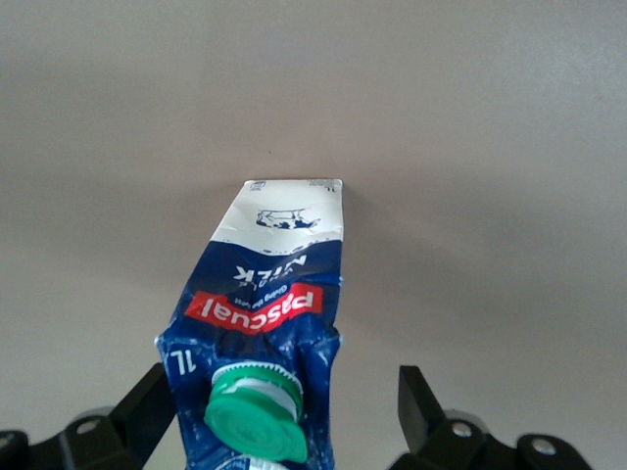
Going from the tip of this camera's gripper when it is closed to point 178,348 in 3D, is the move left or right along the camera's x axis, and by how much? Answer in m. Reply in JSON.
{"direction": "left", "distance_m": 0.034}

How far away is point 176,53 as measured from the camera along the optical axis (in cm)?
25.4

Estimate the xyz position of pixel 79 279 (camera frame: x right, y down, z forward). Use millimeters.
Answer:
(-207, 38, 329)

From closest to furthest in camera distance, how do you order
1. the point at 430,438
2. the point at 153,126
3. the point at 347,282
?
1. the point at 430,438
2. the point at 153,126
3. the point at 347,282

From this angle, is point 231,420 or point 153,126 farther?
point 153,126

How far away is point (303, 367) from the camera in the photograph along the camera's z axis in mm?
123

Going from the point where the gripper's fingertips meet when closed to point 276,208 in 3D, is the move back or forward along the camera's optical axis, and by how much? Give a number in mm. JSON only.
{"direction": "forward", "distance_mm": 76}

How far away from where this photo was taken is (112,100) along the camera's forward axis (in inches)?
10.53

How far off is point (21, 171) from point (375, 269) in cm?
29.0

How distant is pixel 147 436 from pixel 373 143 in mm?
224

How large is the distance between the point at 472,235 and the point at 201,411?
24.8 cm

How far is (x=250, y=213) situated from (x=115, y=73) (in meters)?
0.144

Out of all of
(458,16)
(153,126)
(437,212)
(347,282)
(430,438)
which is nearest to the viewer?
(430,438)

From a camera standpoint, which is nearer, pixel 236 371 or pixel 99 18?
pixel 236 371

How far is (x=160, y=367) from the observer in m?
0.140

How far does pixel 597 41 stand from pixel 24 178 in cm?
42.2

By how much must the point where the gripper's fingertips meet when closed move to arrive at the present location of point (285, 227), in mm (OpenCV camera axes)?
(-6, -65, 53)

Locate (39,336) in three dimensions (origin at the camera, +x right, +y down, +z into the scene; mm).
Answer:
(-262, 95, 356)

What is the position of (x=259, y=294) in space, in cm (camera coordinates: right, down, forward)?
(-2.4, 2.4, 15.9)

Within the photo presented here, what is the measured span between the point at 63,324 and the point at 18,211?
0.113 m

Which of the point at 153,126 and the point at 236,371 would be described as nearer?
the point at 236,371

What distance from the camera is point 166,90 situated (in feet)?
0.866

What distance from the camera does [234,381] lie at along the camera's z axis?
11.7 cm

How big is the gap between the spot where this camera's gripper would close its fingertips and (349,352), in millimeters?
200

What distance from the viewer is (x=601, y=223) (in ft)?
0.971

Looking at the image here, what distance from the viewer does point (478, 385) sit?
14.43 inches

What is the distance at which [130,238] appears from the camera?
12.27 inches
